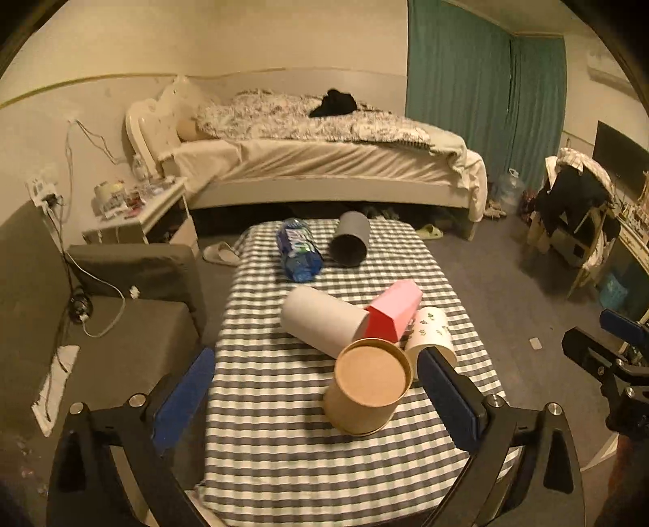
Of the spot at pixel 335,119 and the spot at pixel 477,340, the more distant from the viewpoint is the spot at pixel 335,119.
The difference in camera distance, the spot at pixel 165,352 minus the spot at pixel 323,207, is -97.5 cm.
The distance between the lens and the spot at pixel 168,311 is 63.2 cm.
